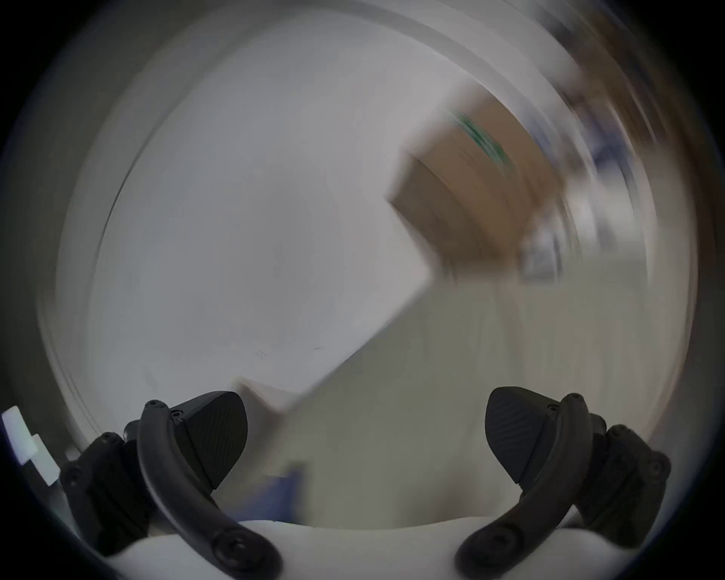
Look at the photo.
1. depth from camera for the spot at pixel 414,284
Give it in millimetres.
1256 millimetres
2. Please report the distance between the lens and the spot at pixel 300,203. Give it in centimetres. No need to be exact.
118 centimetres
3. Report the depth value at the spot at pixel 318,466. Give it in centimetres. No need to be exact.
50 centimetres
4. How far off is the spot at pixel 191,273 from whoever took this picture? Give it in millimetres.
1220 millimetres
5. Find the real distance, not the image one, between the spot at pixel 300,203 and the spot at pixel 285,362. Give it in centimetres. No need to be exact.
101 centimetres
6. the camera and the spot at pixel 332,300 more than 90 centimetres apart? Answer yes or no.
yes
